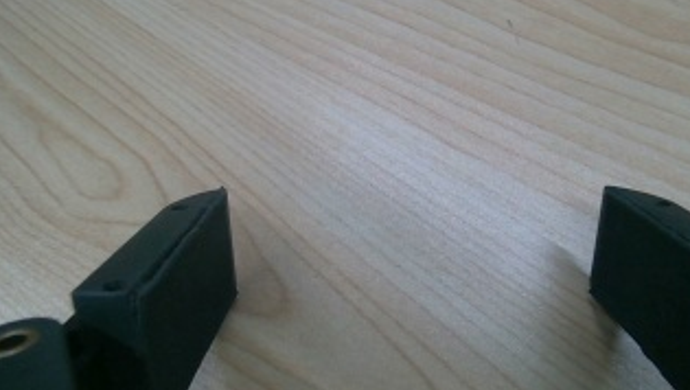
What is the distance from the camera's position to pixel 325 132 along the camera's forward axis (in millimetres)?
125

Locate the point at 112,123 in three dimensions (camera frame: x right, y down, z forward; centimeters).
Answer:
(-6.2, -1.9, 13.0)

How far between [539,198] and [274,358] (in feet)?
0.235

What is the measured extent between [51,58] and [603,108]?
6.17 inches

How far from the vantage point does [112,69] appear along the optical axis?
13.8cm

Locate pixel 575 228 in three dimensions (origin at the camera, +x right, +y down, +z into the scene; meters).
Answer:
(0.054, 0.008, 0.110)

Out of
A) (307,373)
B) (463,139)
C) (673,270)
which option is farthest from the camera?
(463,139)

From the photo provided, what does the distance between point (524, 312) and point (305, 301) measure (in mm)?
48

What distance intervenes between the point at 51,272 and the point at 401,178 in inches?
3.30

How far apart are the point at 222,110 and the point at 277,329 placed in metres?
0.061

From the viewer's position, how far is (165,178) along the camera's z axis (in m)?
0.122

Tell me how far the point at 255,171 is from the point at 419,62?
0.056 meters

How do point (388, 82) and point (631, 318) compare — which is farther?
point (388, 82)

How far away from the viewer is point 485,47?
136 millimetres

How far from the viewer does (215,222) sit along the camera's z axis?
8.3 cm

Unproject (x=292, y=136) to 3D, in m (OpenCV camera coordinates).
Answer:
(-0.014, -0.015, 0.125)

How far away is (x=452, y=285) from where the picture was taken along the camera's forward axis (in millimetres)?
106

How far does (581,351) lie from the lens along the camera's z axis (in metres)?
0.098

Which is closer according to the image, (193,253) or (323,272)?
(193,253)

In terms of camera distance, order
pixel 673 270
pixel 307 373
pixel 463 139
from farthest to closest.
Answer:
1. pixel 463 139
2. pixel 307 373
3. pixel 673 270

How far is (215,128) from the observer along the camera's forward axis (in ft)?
0.419

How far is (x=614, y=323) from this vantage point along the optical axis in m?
0.100

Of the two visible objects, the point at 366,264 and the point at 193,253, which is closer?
the point at 193,253
